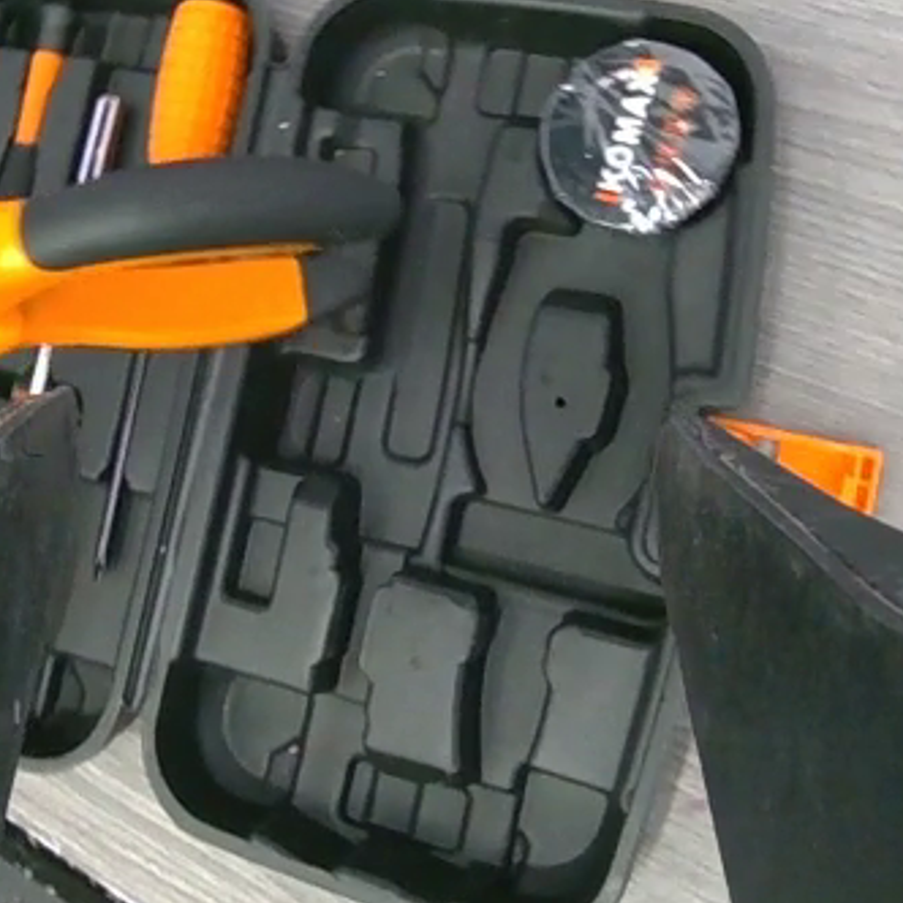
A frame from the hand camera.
toward the pliers at <172, 257>, the camera-relative depth direction for the tool case at <365, 624>: closer
Pushing the pliers at <172, 257> to the round tape measure at <637, 123> moves it, in depth from the camera, farther
The round tape measure at <637, 123>, compared to the tool case at <365, 624>, appears on the right side in the image.
